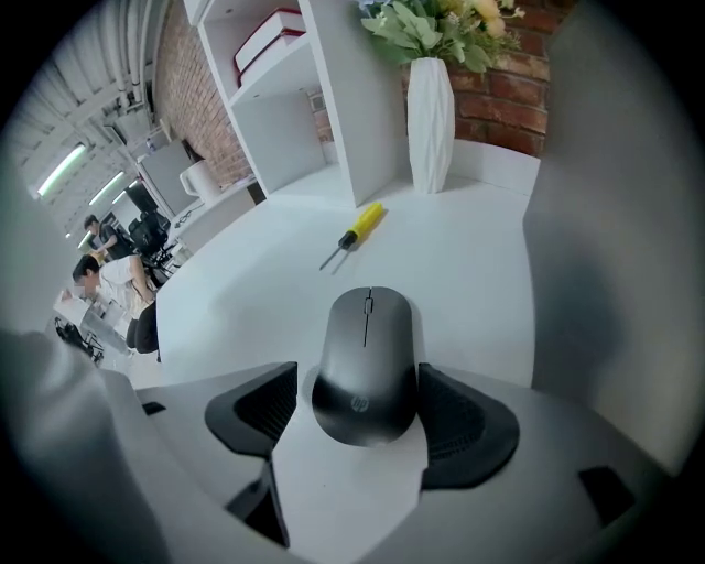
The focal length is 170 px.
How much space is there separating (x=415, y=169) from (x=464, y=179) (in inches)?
5.52

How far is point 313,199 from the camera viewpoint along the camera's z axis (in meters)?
0.290

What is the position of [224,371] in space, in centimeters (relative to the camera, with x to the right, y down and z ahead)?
(-12.2, 8.2, 12.3)

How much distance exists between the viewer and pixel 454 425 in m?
0.047

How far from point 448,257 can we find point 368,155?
202 mm

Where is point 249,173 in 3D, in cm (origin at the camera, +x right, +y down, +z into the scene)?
(-67.1, -71.7, 85.3)

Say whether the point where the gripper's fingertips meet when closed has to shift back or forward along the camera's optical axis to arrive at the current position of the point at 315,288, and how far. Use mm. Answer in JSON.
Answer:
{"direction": "forward", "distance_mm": 59}

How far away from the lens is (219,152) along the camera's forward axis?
2.807 ft

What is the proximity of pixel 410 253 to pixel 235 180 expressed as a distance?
1498 mm

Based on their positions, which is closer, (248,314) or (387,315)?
(387,315)

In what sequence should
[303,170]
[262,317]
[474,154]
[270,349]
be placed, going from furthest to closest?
[303,170], [474,154], [262,317], [270,349]

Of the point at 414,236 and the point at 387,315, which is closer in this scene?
the point at 387,315

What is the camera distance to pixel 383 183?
29.1 centimetres

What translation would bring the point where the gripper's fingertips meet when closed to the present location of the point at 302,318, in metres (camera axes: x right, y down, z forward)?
(-0.039, -0.022, 0.039)

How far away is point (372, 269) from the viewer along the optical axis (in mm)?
166

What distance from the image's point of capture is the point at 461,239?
0.561ft

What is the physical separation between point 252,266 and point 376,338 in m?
0.204

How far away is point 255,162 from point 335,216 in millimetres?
274

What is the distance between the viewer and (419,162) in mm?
217

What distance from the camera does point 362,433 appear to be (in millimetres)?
67

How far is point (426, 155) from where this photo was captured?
0.201 metres

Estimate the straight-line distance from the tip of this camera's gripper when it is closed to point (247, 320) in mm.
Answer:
117

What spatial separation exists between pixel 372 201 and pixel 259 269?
20.5 cm

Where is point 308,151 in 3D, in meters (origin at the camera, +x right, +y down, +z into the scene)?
(-0.129, -0.385, 0.398)

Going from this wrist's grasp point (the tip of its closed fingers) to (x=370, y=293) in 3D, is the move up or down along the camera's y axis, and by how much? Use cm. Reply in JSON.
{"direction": "up", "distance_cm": 4.7}

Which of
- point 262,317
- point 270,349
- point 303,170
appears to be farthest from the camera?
point 303,170

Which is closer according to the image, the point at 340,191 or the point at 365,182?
the point at 365,182
